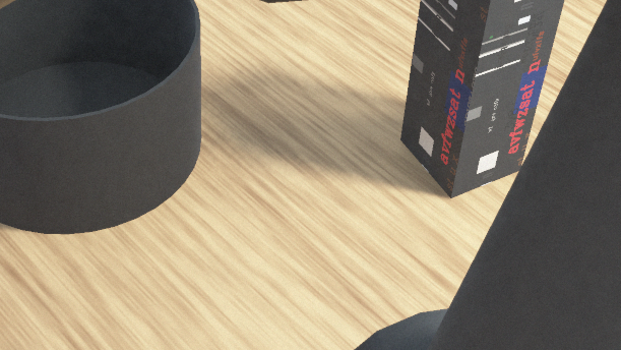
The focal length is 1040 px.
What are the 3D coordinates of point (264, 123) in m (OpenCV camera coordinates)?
(-0.037, -0.042, 0.850)

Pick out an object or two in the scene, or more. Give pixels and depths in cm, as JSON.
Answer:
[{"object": "box", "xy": [483, 43], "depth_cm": 68.9}, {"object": "pot", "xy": [71, 72], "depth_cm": 87.7}]

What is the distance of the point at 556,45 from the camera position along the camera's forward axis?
93.9 centimetres

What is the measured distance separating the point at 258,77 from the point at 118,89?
0.388ft

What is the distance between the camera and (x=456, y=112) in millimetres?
748

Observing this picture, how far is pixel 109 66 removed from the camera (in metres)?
0.885

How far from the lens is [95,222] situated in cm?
75.5

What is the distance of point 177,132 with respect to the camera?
2.468ft

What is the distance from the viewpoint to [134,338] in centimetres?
69.8

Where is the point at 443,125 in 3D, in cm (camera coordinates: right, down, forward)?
(10.0, -3.7, 77.1)

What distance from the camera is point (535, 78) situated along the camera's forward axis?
2.454ft

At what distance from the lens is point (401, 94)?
88.3 centimetres

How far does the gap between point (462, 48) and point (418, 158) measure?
13.6 cm
